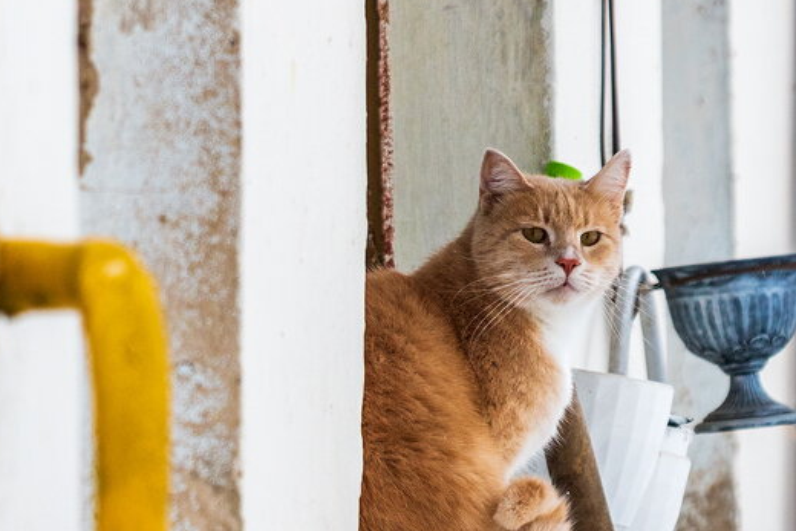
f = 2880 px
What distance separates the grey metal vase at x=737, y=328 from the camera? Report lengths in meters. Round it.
3.08
